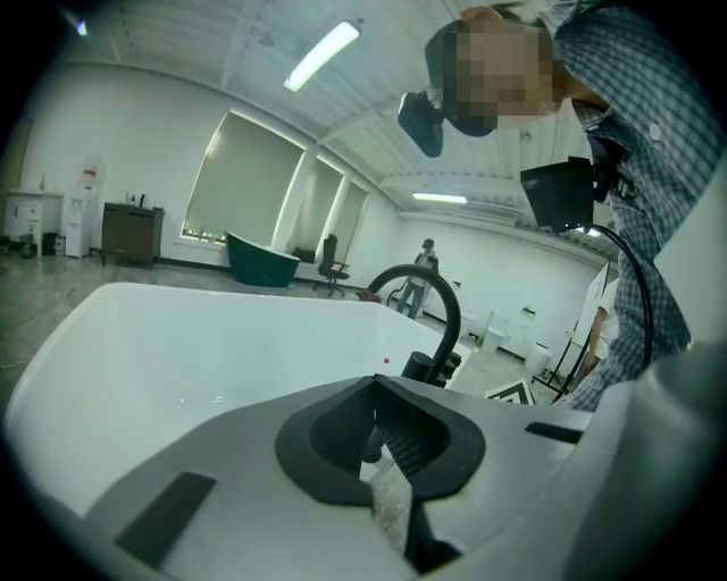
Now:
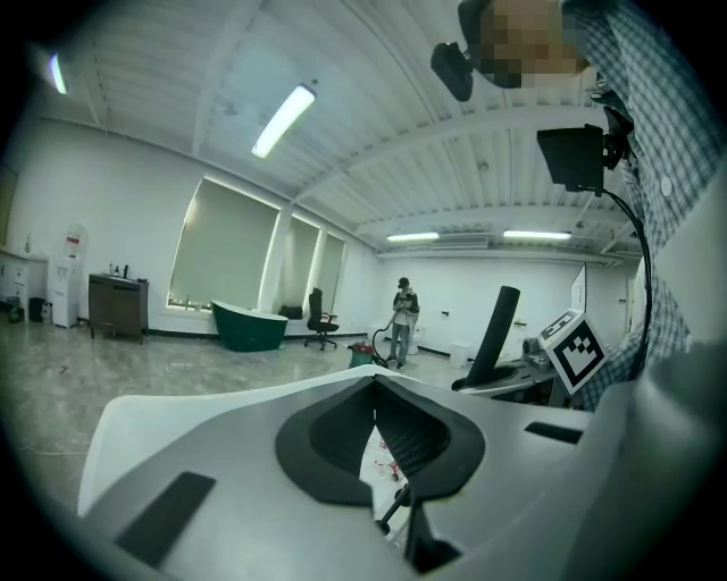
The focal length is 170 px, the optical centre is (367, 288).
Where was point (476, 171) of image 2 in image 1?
[517, 140]
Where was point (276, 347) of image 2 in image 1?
[285, 286]
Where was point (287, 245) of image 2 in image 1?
[308, 187]
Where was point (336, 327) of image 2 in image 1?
[347, 276]
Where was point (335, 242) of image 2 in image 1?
[358, 191]
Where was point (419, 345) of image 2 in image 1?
[425, 310]
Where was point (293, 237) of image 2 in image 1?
[315, 179]
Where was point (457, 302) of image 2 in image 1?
[474, 275]
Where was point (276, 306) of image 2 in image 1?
[290, 247]
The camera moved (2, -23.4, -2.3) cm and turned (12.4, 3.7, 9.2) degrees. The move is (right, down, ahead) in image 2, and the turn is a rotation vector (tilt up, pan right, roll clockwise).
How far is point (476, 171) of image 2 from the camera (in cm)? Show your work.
Same point in image 1: (517, 140)
Lens distortion: too large to triangulate
Estimated depth ~ 192.8 cm
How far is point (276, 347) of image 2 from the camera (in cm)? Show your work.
Same point in image 1: (285, 286)
Lens distortion: too large to triangulate
Estimated depth ~ 280.1 cm
